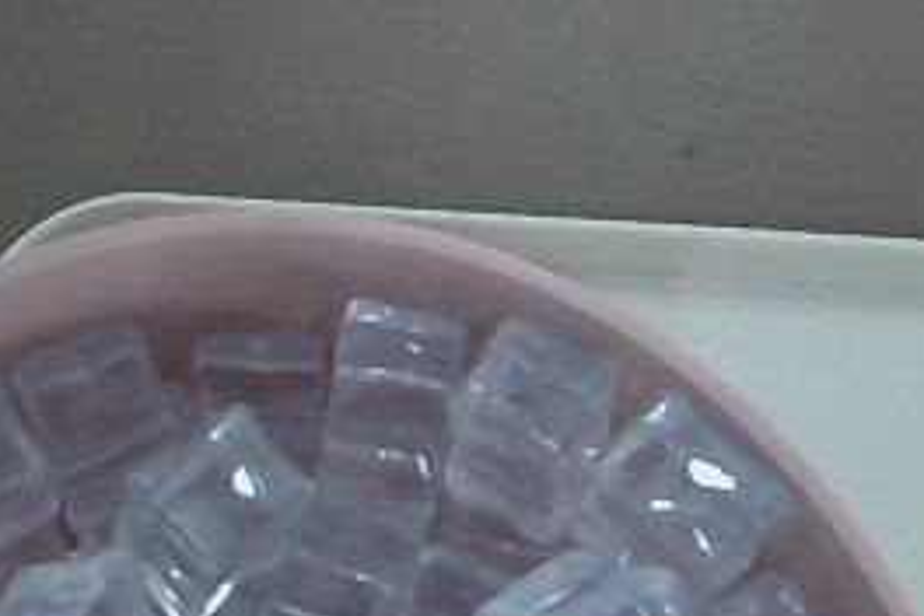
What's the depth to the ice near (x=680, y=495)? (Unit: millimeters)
~236 mm.
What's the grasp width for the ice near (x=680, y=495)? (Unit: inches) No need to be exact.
~1 in.
